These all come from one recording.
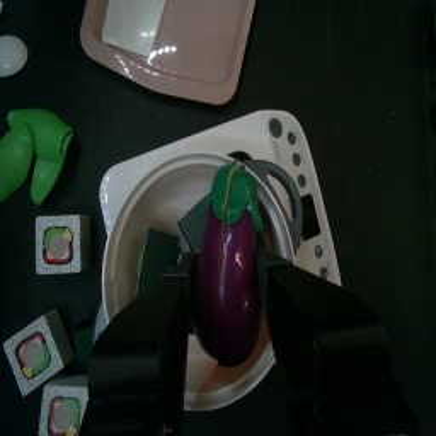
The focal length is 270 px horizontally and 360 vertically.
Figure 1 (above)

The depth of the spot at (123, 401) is 7cm.
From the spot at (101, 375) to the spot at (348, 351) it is 7cm.
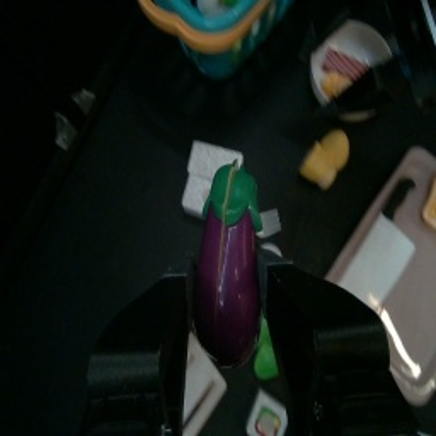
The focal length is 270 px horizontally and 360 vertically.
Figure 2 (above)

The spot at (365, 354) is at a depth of 7cm.
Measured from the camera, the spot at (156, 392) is 7cm away.
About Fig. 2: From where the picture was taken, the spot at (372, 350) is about 7cm away.
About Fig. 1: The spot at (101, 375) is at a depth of 7cm.
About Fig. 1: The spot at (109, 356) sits 7cm from the camera.
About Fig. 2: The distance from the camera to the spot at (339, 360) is 7cm.
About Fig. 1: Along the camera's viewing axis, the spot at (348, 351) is 7cm out.
